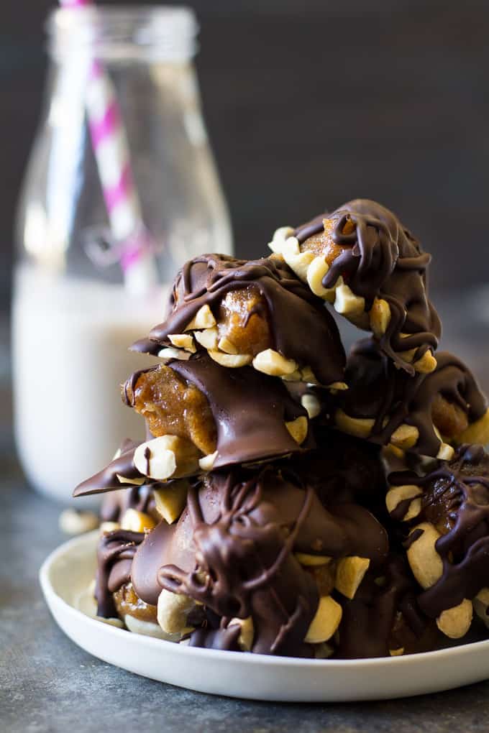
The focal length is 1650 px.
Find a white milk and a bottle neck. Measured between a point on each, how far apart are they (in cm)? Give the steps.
White milk: pixel (74, 374), depth ~ 45.5 cm
Bottle neck: pixel (123, 34), depth ~ 45.4 cm
Offset in the image plane ~ 9.5 cm
Depth offset = 45.5 - 45.4 = 0.1 cm
Straight-line distance = sqrt(offset in the image plane**2 + depth offset**2) = sqrt(9.5**2 + 0.1**2) = 9.5 cm
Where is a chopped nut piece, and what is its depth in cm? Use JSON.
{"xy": [425, 556], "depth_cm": 32.9}
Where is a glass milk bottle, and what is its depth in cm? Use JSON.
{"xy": [104, 229], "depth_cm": 45.8}
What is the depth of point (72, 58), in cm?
46.1
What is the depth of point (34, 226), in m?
0.467
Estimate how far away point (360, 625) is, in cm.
32.7
